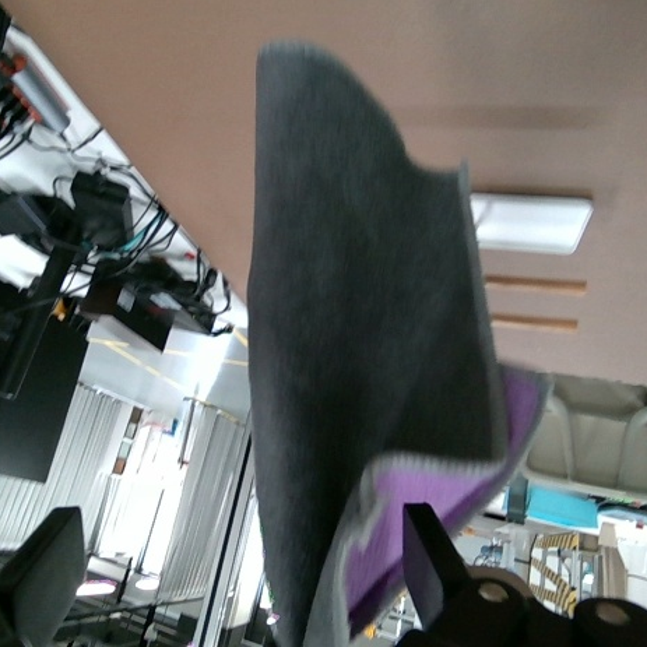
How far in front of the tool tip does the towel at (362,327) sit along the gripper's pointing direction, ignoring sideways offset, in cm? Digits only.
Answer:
2.9
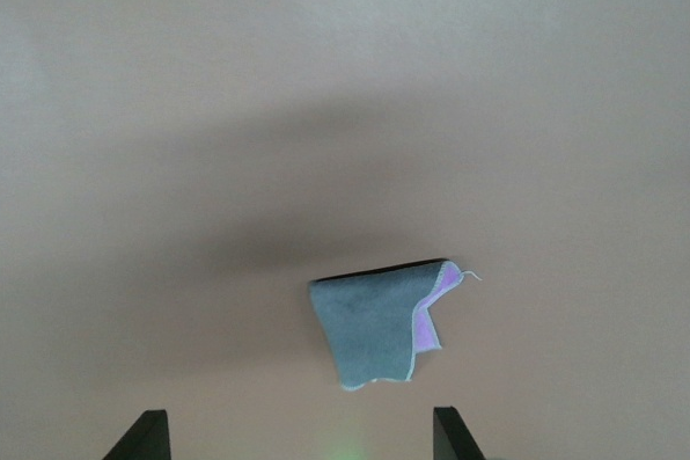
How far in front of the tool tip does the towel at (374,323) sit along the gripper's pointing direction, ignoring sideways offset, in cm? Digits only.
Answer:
31.8
